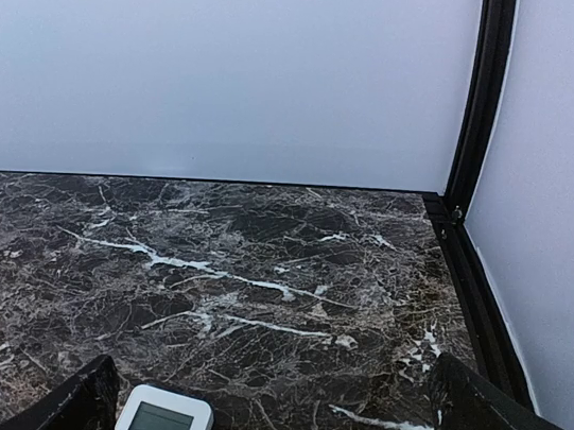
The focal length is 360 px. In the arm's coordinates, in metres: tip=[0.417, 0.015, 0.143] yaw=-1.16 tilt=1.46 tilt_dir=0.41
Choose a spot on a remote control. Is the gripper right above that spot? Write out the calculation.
Remote control: pixel (161, 425)
Going straight down, the gripper lands: below the picture
Gap right in the picture: about -0.065 m
Gap up in the picture: about 0.031 m
Picture right, in the arm's axes = (cos(yaw), sin(yaw)) = (cos(-1.16), sin(-1.16)) = (0.399, -0.917)
Picture up, in the arm's axes = (-sin(yaw), cos(yaw)) = (0.917, 0.399)
Move = gap right * picture right + gap up * picture up = -0.065 * (0.399, -0.917) + 0.031 * (0.917, 0.399) = (0.002, 0.072) m
New position = tip + move = (0.417, 0.015) + (0.002, 0.072) = (0.419, 0.087) m
Distance to move = sqrt(0.002^2 + 0.072^2) = 0.072 m
Lined up (within 0.02 m)? 0.072 >= 0.02, so no
